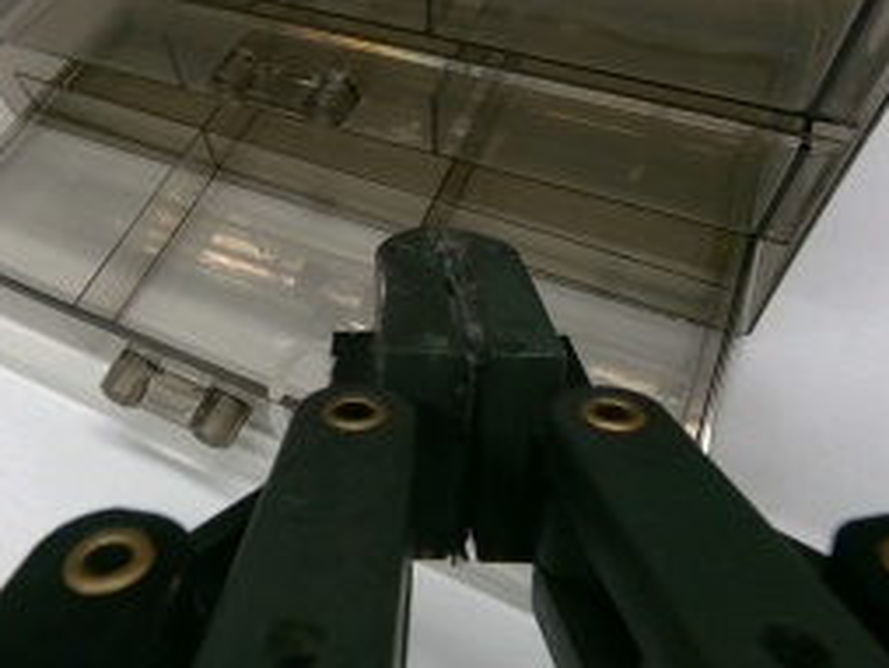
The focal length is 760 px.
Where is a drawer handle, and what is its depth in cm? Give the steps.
Location: (320, 96)
Endpoints: (215, 72), (355, 103)
Apparent size = sqrt((355 - 215)^2 + (103 - 72)^2) = 143 px
Real size ≈ 3.4 cm
Distance = focal length * real size / apparent size = 760 * 3.4 / 143 = 18.1 cm
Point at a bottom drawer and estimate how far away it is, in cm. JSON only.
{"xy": [148, 208], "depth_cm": 22.7}
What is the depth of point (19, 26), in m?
0.209
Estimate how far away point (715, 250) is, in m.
0.194
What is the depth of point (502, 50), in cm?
14.9
